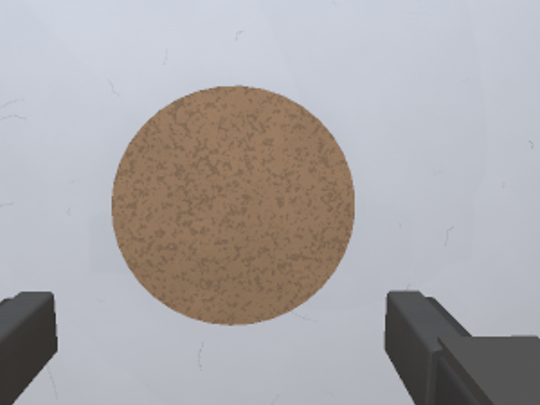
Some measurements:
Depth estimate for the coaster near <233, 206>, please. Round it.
16 cm
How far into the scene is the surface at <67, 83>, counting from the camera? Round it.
15 cm
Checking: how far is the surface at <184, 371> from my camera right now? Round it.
18 cm
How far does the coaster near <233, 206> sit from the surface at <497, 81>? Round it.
13 cm
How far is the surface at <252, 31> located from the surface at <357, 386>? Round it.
17 cm
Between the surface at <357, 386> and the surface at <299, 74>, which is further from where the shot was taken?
the surface at <357, 386>
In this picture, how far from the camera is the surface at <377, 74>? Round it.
16 cm
